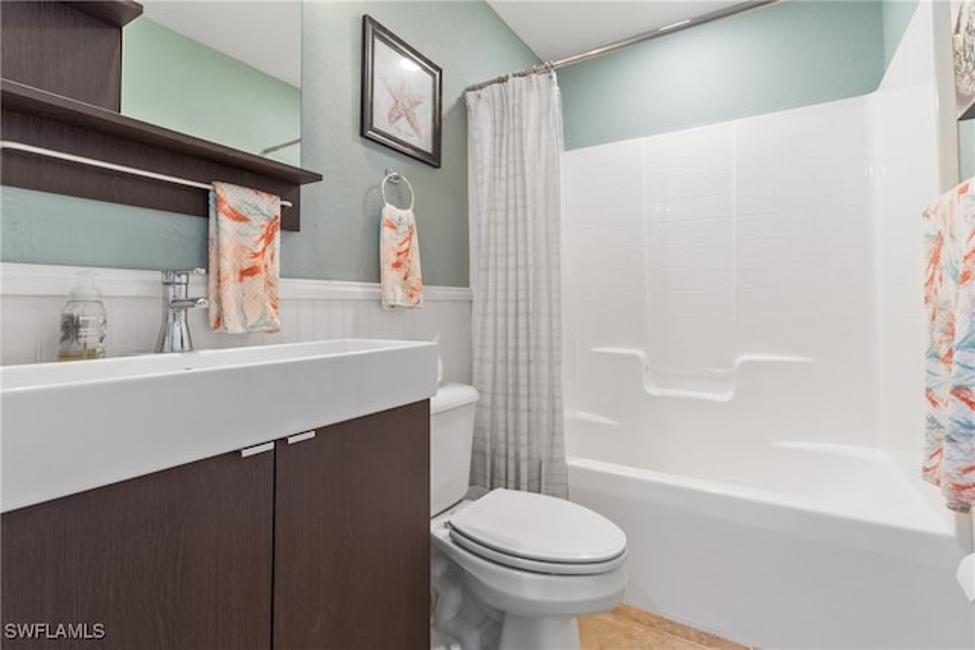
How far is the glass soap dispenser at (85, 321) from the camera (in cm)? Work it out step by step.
Opposite edges: (87, 270), (81, 360)
Actual span ≈ 16.5 cm
Span in the image = √((87 − 81)² + (360 − 270)²) = 90 px
Focal length ≈ 470 px
Distance from the camera = focal length × actual span / span in the image = 470 × 16.5 / 90 = 86.2 cm
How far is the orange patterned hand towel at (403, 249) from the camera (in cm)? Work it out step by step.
Opposite edges: (398, 207), (402, 306)
Actual span ≈ 33.5 cm
Span in the image = √((402 − 398)² + (306 − 207)²) = 99 px
Distance from the camera = focal length × actual span / span in the image = 470 × 33.5 / 99 = 159.0 cm
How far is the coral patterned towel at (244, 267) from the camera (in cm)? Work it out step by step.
Opposite edges: (244, 187), (243, 334)
Actual span ≈ 34.6 cm
Span in the image = √((244 − 243)² + (334 − 187)²) = 147 px
Distance from the camera = focal length × actual span / span in the image = 470 × 34.6 / 147 = 110.6 cm
